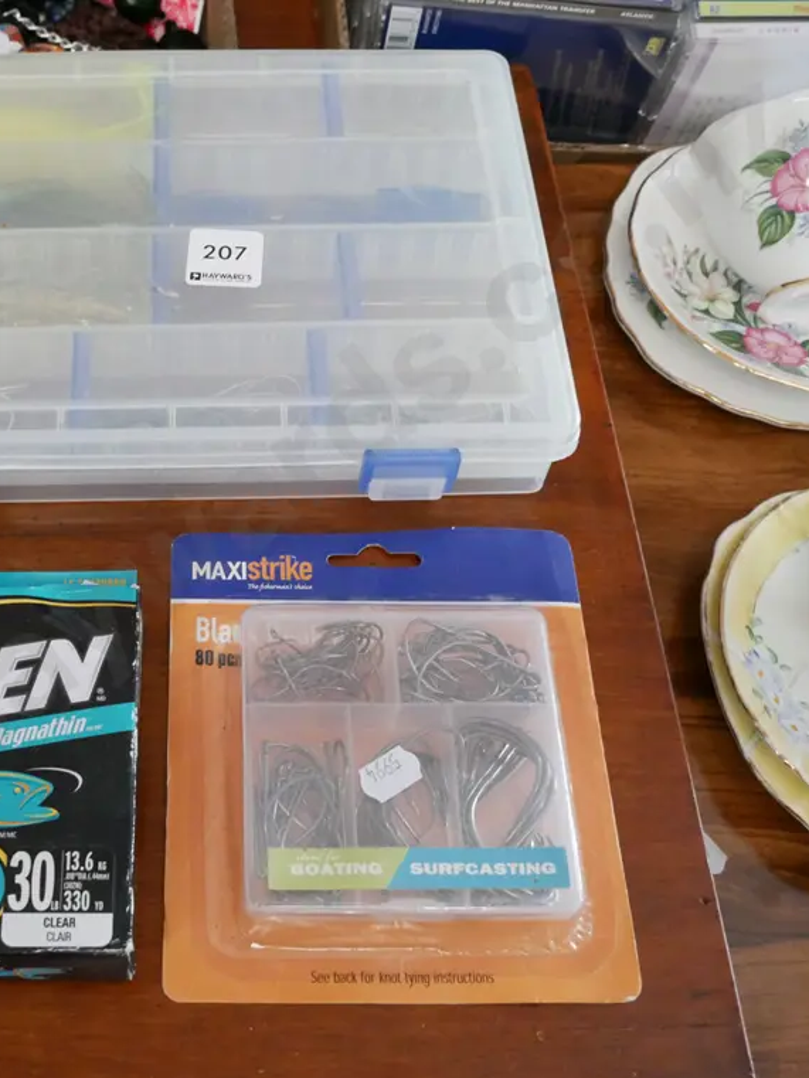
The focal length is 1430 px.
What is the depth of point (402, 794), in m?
0.432
